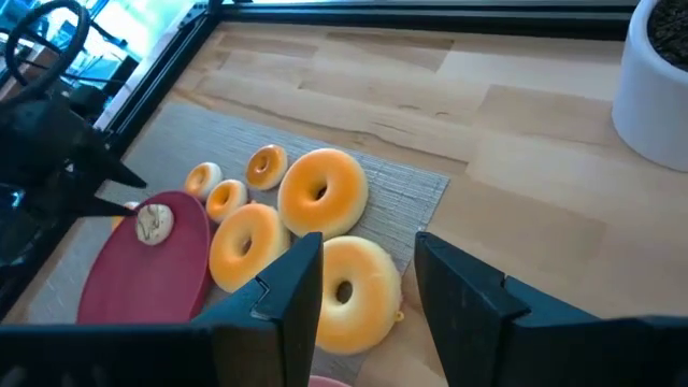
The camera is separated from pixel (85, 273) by 46 cm.
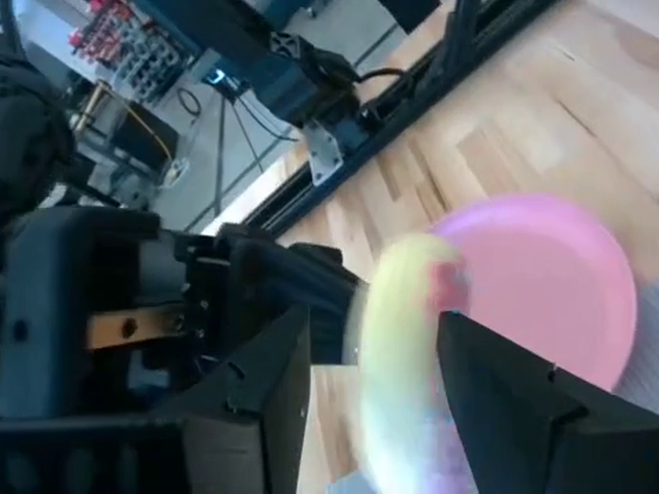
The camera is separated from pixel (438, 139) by 49 cm.
